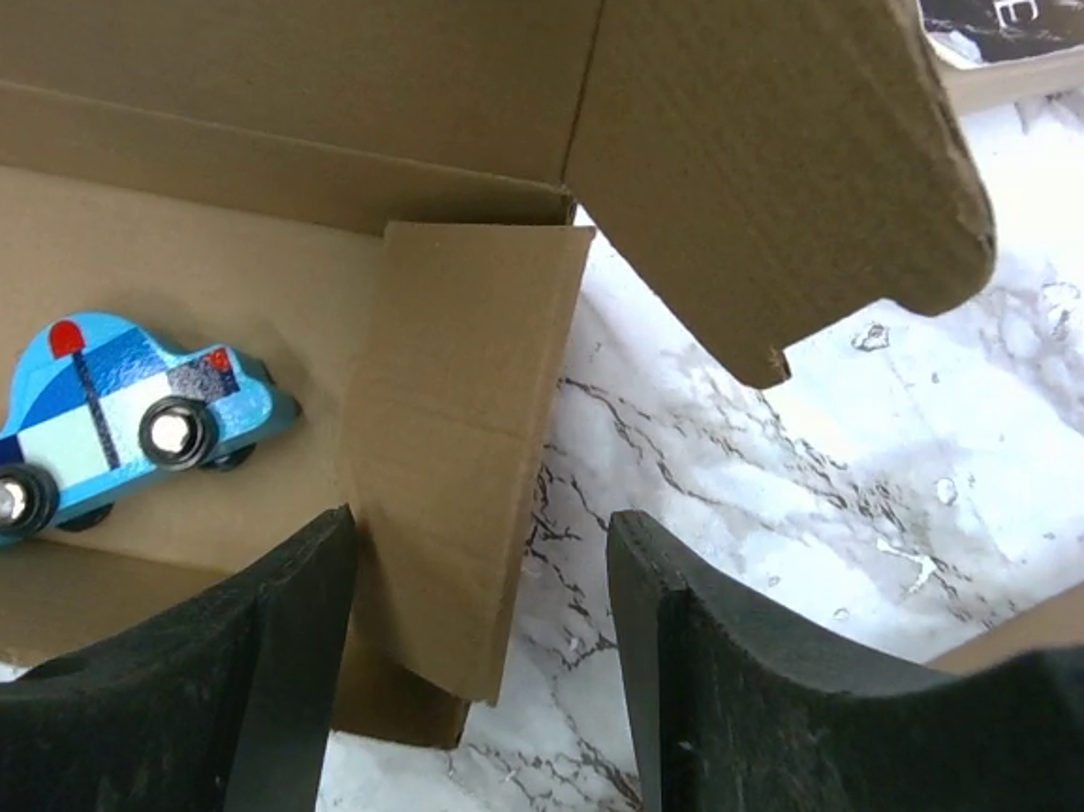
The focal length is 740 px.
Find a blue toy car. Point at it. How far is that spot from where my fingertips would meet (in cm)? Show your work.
Where the fingertips would meet: pixel (480, 523), depth ≈ 14.9 cm
Blue toy car: pixel (117, 410), depth ≈ 16.1 cm
Forward = object depth - fingertip depth = 16.1 - 14.9 = 1.2 cm
Right of the fingertips ≈ -8.0 cm
Down from the fingertips ≈ -2.3 cm
Total distance = √(forward² + right² + down²) = √(1.2² + (-8.0)² + (-2.3)²) = 8.4 cm
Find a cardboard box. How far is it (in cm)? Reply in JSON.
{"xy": [784, 183], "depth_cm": 8.5}
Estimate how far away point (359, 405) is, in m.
0.158
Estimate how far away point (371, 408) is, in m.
0.155
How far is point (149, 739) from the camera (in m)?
0.063
